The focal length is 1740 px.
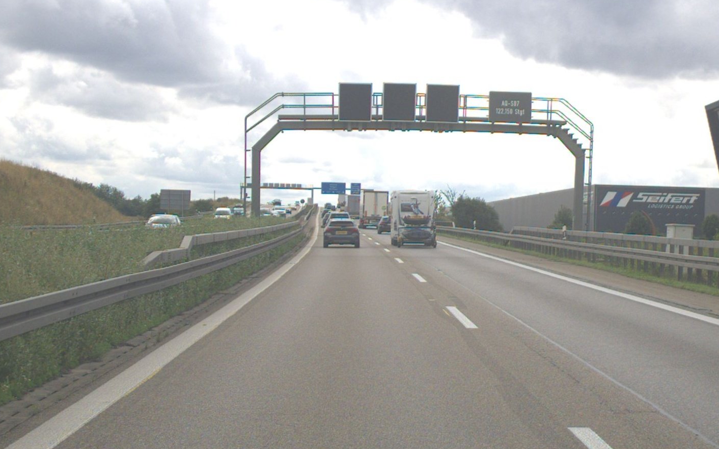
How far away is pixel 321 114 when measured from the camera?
7323 centimetres

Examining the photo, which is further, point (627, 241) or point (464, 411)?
point (627, 241)

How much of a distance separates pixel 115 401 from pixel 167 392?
3.03 feet

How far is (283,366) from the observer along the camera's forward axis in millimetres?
18378

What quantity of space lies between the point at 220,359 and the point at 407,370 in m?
2.37

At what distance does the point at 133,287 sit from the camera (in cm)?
2075

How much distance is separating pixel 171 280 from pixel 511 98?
49213mm

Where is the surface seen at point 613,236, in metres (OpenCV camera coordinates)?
(9.26, 0.45, 63.51)

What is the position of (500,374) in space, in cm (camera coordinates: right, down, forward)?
(142, 150, 1751)

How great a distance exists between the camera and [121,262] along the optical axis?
908 inches

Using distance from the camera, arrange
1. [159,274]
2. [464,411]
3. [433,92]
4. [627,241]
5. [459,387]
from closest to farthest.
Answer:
[464,411] < [459,387] < [159,274] < [627,241] < [433,92]

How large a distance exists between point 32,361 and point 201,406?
158cm

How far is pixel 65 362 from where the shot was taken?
16.2m

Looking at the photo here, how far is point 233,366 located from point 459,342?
4.47m

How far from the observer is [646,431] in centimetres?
1281

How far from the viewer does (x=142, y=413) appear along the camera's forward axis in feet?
45.7

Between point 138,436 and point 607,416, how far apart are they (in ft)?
12.6

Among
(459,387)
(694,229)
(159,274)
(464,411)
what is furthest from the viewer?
(694,229)

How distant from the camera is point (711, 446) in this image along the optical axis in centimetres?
1210

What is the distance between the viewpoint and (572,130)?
242 feet

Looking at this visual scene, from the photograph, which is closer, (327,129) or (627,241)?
(627,241)

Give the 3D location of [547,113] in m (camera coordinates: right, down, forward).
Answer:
(8.00, -4.69, 74.01)

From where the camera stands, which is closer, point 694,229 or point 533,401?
point 533,401
